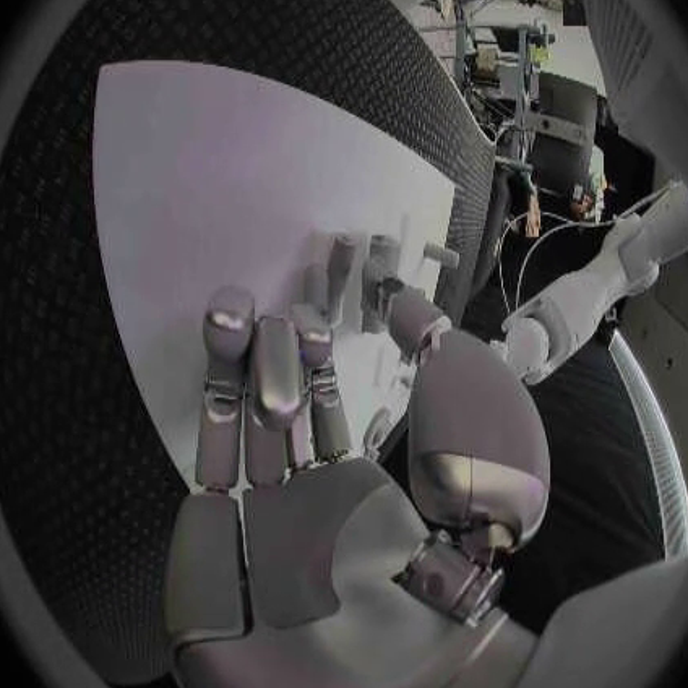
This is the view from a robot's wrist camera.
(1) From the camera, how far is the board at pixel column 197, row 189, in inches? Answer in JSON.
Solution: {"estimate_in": 3.0}
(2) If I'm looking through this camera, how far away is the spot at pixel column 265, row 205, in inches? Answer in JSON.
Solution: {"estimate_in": 4.0}
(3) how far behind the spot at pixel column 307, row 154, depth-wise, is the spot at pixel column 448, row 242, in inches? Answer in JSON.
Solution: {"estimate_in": 9.0}
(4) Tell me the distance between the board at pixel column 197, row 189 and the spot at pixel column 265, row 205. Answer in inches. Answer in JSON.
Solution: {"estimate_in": 1.4}
